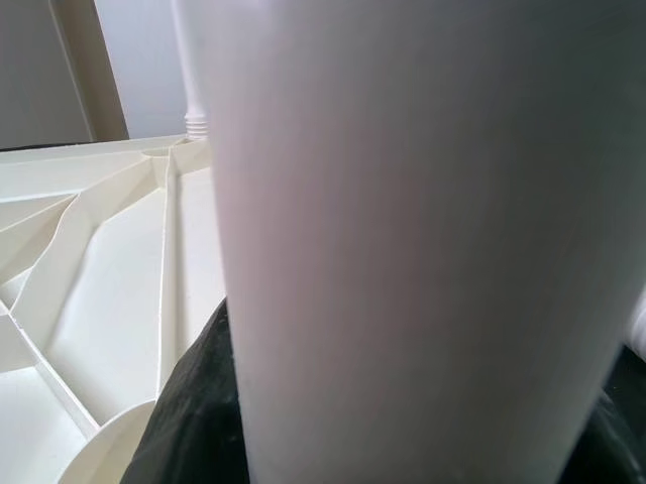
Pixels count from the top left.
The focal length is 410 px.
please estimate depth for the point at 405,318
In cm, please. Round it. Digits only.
5
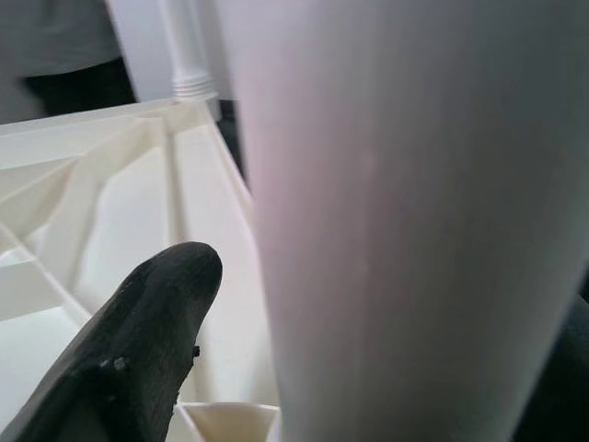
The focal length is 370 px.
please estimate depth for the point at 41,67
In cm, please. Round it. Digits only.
89
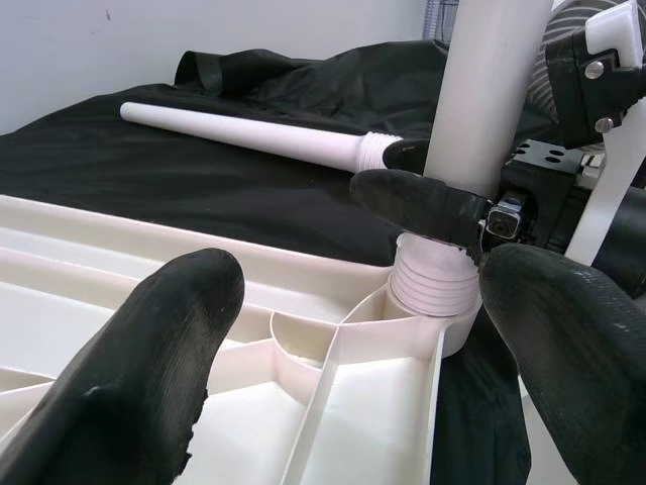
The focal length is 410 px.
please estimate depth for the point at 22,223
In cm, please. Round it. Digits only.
31
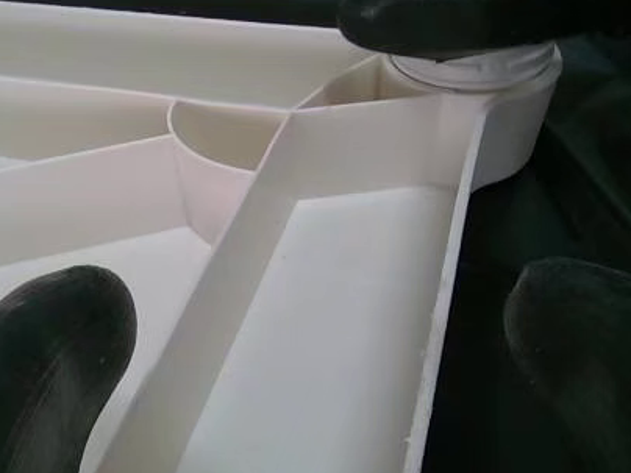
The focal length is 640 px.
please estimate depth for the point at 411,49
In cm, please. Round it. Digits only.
18
